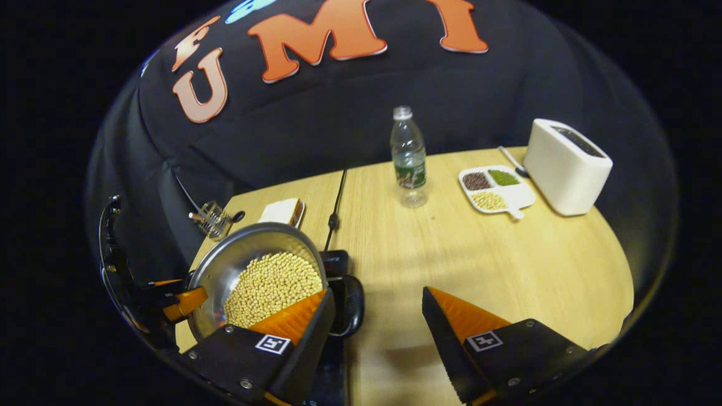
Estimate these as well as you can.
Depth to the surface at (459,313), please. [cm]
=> 8.9 centimetres.
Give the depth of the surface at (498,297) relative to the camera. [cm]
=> 20.7 centimetres.
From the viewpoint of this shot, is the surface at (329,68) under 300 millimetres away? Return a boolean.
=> False
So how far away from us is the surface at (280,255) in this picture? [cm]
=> 26.3 centimetres.
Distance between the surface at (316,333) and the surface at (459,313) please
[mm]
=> 82 millimetres.
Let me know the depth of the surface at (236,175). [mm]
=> 611 millimetres.
